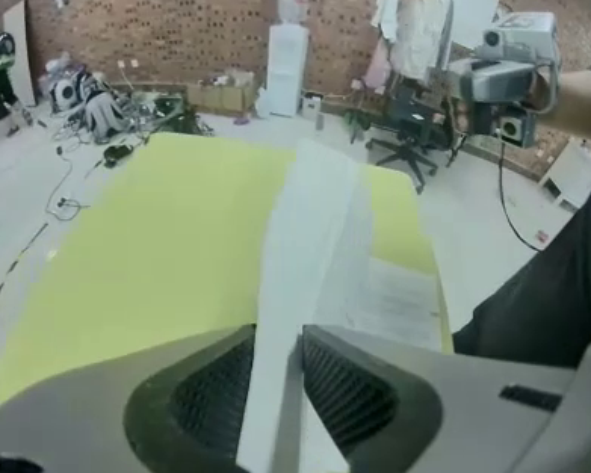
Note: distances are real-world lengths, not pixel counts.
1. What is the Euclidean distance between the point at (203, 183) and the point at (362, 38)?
2277 millimetres
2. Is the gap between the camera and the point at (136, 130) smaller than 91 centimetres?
no
